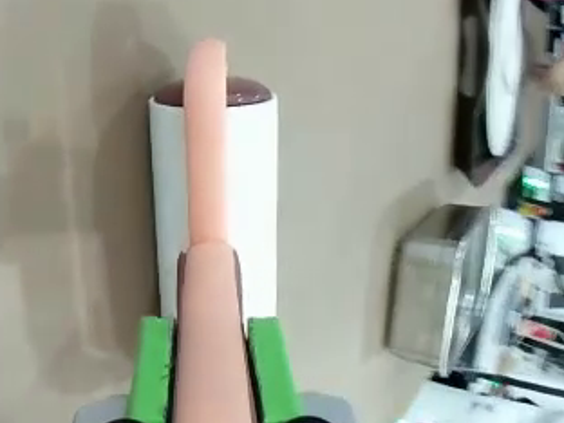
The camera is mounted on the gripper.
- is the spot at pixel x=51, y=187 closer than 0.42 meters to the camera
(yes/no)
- Yes.
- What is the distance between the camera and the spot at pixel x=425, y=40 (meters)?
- 0.543 meters.
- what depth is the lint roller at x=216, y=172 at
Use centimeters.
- 17.5 centimeters.
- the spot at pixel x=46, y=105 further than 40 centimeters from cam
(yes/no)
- No.
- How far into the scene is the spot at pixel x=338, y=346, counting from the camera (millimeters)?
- 456 millimeters.
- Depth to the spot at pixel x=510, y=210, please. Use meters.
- 2.101 meters.
